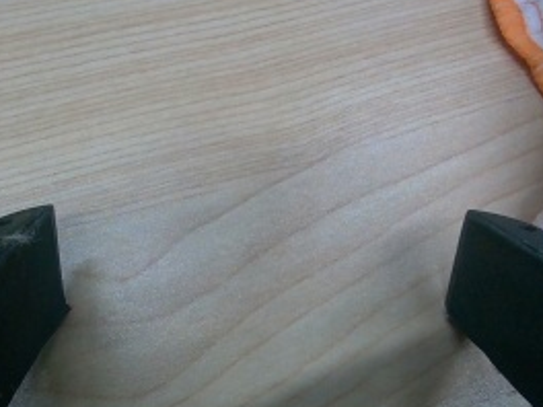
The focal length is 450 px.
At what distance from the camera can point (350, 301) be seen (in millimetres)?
102

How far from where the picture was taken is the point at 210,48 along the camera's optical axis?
0.13m

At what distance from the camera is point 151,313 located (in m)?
0.10

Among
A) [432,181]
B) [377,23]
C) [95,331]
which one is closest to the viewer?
[95,331]

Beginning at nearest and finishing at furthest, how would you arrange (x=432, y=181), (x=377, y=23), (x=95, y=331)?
1. (x=95, y=331)
2. (x=432, y=181)
3. (x=377, y=23)

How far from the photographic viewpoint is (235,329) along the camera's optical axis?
0.10 metres

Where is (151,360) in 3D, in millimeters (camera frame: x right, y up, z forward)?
(-25, -33, 90)

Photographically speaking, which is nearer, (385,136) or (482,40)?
(385,136)

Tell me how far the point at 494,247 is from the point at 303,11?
96 mm

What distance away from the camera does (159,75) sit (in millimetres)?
126

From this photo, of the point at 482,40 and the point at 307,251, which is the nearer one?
the point at 307,251

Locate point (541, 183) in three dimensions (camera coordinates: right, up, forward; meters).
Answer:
(0.068, 0.005, 0.123)

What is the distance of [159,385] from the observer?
0.09 metres

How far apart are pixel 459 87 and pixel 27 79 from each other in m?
0.12

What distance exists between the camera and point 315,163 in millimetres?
118

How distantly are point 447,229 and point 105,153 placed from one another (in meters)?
0.09

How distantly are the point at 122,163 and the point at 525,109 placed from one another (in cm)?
11.1

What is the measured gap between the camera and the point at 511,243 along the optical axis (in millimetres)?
79

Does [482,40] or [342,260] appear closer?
[342,260]

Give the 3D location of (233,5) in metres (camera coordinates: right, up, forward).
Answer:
(-0.012, 0.063, 0.142)

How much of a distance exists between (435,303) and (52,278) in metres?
0.08

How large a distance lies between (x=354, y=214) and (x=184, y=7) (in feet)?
0.28

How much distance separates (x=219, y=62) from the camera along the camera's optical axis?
13.0cm
